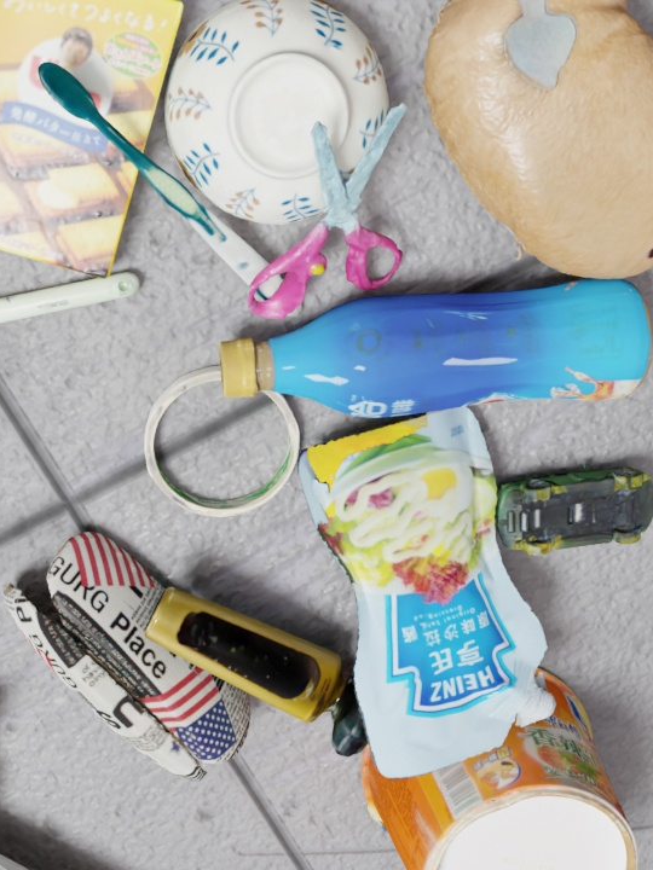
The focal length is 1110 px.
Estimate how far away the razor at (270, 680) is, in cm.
62.8
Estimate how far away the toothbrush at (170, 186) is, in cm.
54.9
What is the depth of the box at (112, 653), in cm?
64.0
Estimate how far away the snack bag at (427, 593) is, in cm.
61.0
